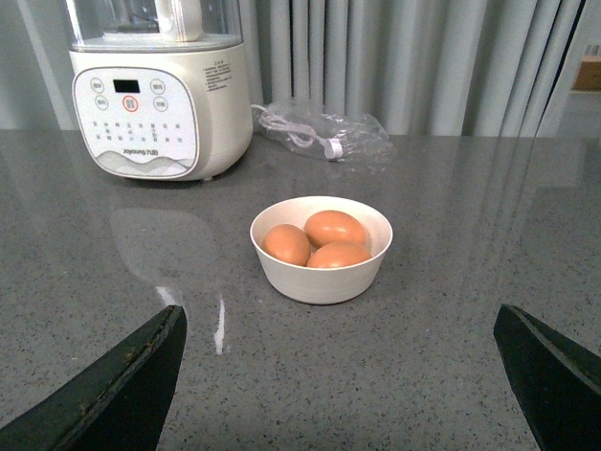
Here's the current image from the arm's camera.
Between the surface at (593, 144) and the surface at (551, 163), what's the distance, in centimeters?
Approximately 15.3 cm
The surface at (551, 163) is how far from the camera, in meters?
Approximately 0.582 m
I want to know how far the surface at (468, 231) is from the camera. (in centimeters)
Approximately 40.8 cm
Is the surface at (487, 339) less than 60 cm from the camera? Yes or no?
Yes
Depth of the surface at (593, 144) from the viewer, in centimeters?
Approximately 65.8 cm
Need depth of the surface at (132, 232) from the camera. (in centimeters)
Approximately 41.1 cm
